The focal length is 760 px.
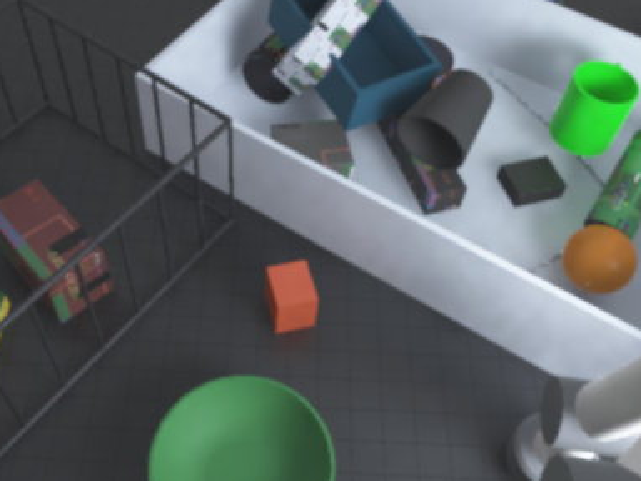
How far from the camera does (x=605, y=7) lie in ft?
3.755

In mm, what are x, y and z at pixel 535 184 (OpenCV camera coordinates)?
(249, -65, 896)

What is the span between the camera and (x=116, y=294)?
31.33 inches

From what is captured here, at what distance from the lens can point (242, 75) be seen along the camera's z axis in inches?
39.25

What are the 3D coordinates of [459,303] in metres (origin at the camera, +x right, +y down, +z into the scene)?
(0.142, 0.063, 0.786)

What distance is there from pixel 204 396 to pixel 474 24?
0.620m

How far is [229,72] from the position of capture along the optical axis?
39.12 inches

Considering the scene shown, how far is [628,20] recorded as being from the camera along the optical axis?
3.707 ft

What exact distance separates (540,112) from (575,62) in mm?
75

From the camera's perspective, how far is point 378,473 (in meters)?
0.712

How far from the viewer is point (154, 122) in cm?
86.4

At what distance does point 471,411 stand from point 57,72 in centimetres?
66.5

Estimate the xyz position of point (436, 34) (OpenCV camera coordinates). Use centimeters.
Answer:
(16.2, -28.9, 106.3)

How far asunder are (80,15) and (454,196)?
0.585m

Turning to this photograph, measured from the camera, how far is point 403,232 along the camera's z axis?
75.6 cm

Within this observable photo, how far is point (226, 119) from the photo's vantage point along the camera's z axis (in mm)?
725

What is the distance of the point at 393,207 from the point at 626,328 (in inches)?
9.13
